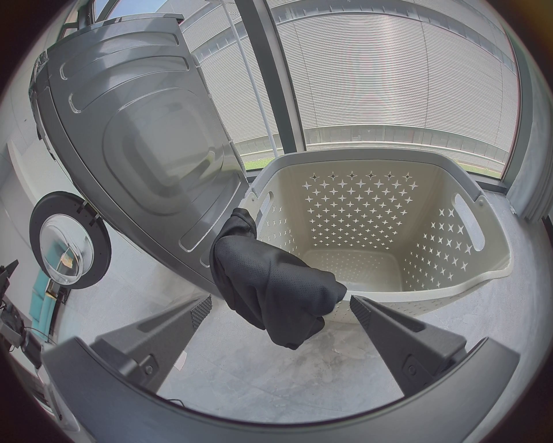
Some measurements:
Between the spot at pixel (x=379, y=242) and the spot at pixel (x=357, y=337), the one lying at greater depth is the spot at pixel (x=379, y=242).
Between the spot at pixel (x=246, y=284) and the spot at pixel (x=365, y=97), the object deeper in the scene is the spot at pixel (x=365, y=97).
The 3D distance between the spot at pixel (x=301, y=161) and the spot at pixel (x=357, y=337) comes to 18.1 inches.
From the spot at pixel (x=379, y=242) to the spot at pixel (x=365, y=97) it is 24.5 inches.
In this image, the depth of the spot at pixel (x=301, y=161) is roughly 11.6 inches.
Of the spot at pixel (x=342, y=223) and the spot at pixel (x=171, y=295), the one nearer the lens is the spot at pixel (x=342, y=223).
